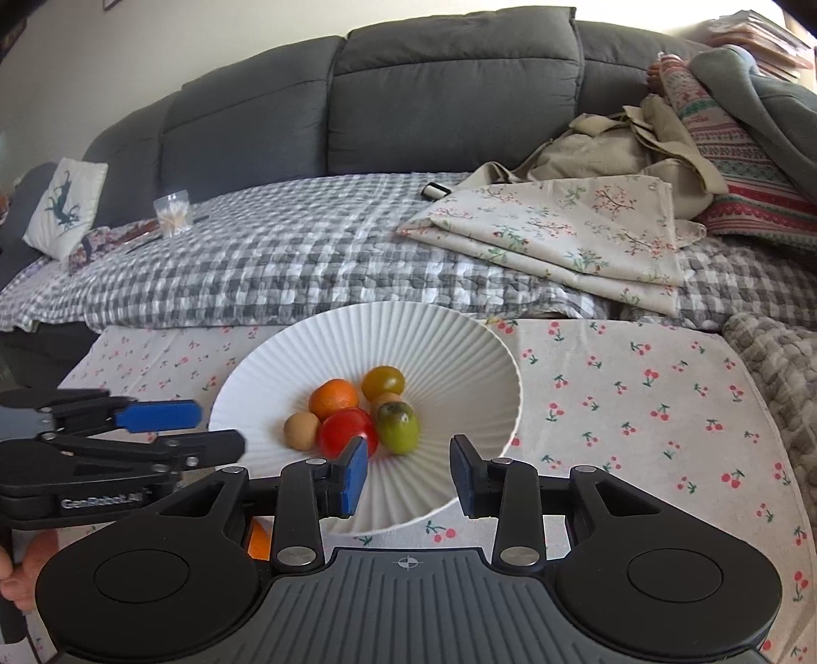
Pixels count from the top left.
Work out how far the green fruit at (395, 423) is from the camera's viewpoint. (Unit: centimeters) Approx. 22.8 centimeters.
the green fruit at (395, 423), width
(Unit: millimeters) Approx. 26 millimeters.
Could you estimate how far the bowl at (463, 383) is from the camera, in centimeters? Approx. 26.7 centimeters.
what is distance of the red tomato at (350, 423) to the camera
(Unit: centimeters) Approx. 23.6 centimeters.
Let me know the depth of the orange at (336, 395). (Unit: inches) Approx. 10.2 inches.
